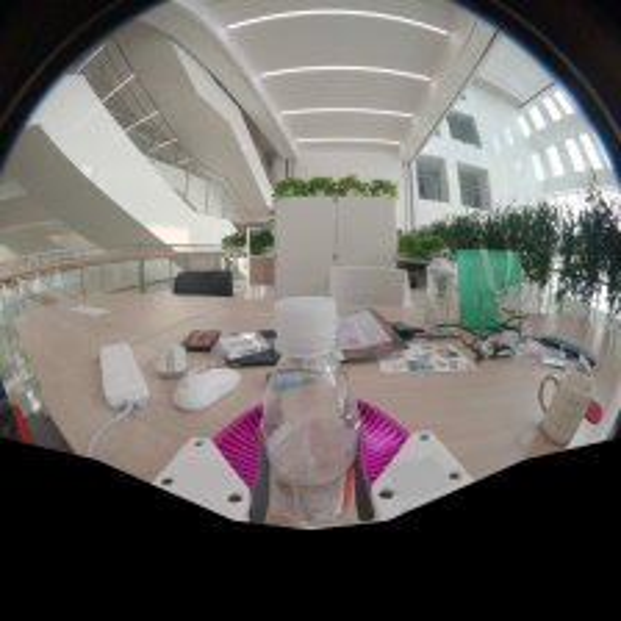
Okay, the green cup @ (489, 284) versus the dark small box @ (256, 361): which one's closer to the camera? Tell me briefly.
Looks like the dark small box.

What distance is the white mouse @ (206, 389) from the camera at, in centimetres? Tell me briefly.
Estimated at 29.5 centimeters.

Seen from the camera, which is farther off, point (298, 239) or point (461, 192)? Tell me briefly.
Point (461, 192).

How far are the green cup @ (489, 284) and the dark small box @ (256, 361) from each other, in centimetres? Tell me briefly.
The distance is about 67.7 centimeters.

